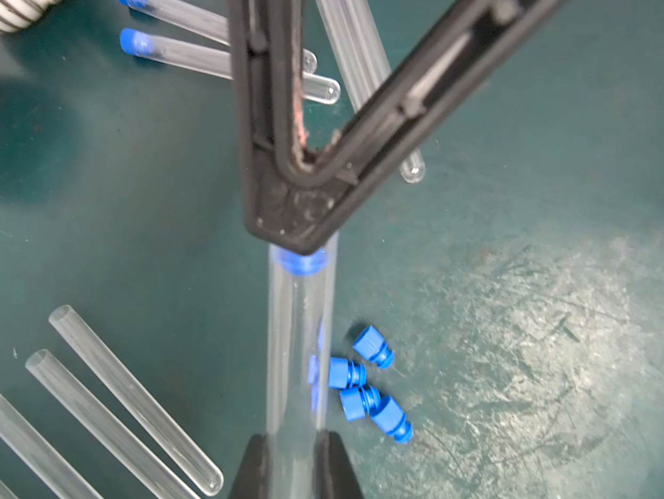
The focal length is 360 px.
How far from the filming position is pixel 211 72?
23.4 cm

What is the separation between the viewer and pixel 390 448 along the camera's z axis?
7.73 inches

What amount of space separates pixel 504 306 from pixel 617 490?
0.097 meters

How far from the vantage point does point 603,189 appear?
20.7 centimetres

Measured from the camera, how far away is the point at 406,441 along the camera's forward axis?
0.195 metres

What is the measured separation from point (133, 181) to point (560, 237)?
25.9 centimetres

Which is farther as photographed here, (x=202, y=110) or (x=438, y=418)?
(x=202, y=110)

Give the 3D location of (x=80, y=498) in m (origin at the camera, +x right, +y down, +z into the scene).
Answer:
(-0.157, 0.145, 0.201)

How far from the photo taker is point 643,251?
0.202m

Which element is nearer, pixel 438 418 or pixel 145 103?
pixel 438 418

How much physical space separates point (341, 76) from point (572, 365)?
20.0cm

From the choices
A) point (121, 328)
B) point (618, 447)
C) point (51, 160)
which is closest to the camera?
point (618, 447)

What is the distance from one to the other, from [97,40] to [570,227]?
0.327 metres

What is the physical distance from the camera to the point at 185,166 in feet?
0.744

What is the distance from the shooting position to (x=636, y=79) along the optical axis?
214 mm

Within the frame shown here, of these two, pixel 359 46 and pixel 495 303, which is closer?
pixel 495 303

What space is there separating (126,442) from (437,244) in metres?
0.218

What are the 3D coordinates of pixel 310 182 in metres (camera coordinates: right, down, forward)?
(-0.004, -0.011, 0.062)

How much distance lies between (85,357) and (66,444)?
0.054m

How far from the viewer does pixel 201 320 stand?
0.212 m

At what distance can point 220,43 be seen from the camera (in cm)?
23.7

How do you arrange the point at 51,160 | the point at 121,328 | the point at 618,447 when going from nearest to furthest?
1. the point at 618,447
2. the point at 121,328
3. the point at 51,160

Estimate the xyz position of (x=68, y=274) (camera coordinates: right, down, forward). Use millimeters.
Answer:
(-179, 16, 222)
